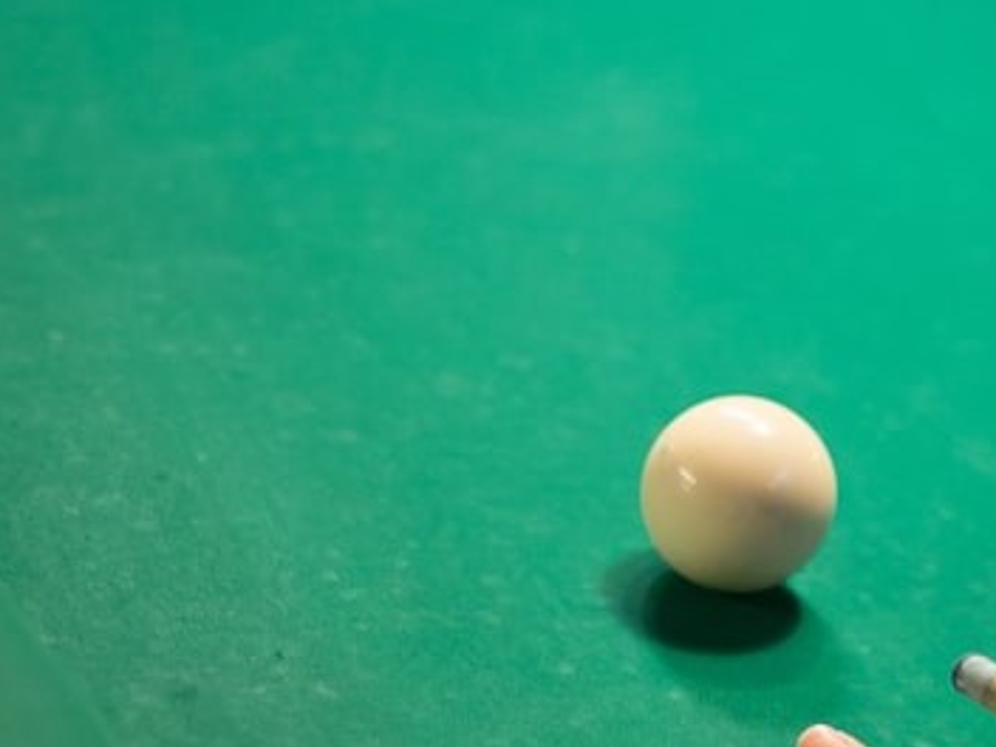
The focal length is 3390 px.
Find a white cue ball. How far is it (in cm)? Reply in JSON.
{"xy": [737, 493], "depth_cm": 103.0}
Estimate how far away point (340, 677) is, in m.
0.97
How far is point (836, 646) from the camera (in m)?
1.04
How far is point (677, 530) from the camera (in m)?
1.04
